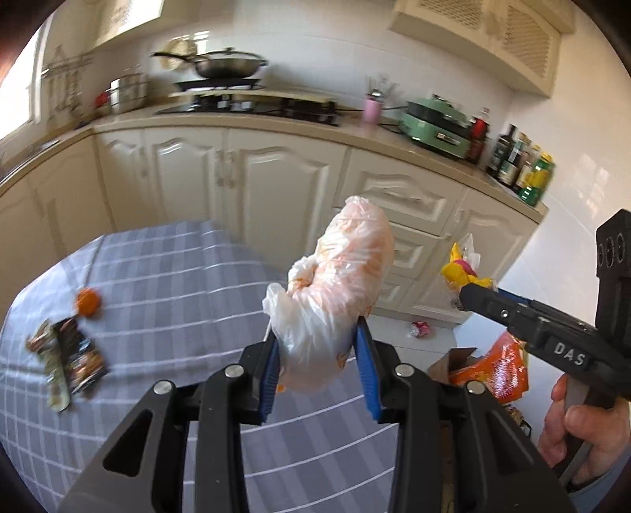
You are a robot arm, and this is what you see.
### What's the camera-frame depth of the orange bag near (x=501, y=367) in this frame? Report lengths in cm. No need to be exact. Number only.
66

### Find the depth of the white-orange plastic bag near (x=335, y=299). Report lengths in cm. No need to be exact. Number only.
11

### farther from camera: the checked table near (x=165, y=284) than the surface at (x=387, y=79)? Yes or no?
no

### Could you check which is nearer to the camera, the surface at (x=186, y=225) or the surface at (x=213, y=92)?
surface at (x=186, y=225)

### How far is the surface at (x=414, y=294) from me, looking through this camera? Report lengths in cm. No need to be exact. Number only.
103

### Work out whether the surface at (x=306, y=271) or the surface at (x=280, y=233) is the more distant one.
surface at (x=280, y=233)

